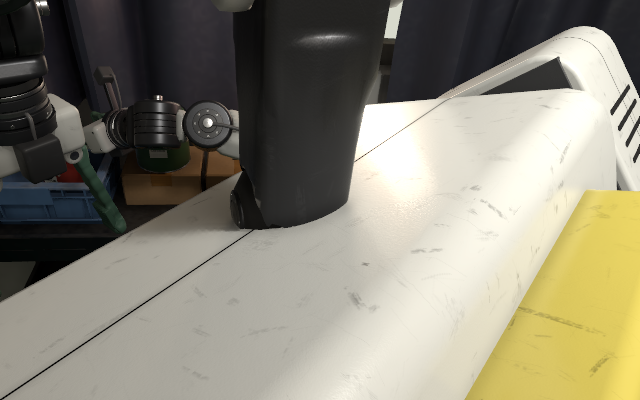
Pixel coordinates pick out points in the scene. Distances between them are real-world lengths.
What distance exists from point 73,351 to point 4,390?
0.018 metres

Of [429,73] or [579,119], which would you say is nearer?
[579,119]

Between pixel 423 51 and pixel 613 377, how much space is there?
108.0 cm

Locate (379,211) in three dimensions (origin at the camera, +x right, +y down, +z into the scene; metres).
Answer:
(0.021, 0.004, 0.174)

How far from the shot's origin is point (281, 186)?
169 millimetres

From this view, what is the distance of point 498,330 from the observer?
0.512 feet

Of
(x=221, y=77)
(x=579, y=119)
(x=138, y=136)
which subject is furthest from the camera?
(x=221, y=77)

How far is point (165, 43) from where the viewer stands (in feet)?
3.253

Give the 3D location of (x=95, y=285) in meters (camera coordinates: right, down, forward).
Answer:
(-0.081, 0.031, 0.175)

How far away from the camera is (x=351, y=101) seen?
157 mm

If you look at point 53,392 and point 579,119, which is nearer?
point 53,392

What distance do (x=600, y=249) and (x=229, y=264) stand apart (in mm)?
142

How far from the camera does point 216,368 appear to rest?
115 mm

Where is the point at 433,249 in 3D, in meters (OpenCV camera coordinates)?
(0.034, 0.015, 0.145)

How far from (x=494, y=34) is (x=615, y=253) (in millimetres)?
1048

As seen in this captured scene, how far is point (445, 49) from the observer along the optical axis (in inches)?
42.00

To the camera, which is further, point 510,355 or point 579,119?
point 579,119

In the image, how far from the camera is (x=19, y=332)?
156 mm

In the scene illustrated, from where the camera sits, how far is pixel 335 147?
0.164 m

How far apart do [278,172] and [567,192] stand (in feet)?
0.425

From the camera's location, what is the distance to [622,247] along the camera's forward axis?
186mm

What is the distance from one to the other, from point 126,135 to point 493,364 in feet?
2.479

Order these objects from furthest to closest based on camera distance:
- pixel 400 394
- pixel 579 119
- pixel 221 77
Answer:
pixel 221 77, pixel 579 119, pixel 400 394
